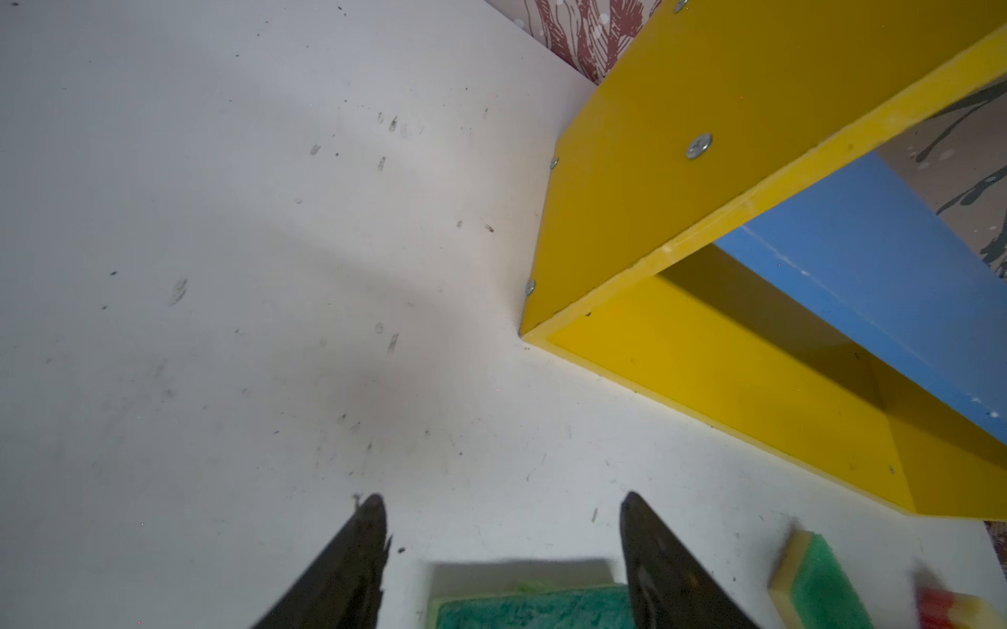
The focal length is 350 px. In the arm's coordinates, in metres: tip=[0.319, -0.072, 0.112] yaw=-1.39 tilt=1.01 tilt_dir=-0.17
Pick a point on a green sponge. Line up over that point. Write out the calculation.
Green sponge: at (596, 608)
Spot straight below the gripper: (405, 500)
Gap right in the picture: about 0.099 m
Gap up in the picture: about -0.048 m
Picture right, in the arm's axes = (cos(yaw), sin(yaw)) = (cos(-1.39), sin(-1.39)) = (0.180, -0.984)
Picture up, in the arm's axes = (-sin(yaw), cos(yaw)) = (0.984, 0.180)
Move = gap right * picture right + gap up * picture up = 0.099 * (0.180, -0.984) + (-0.048) * (0.984, 0.180) = (-0.029, -0.106) m
New position = tip + move = (0.319, -0.072) + (-0.029, -0.106) = (0.290, -0.178) m
Distance to move = sqrt((-0.029)^2 + (-0.106)^2) = 0.110 m
Lined up to begin with (within 0.02 m)? 0.110 >= 0.02, so no
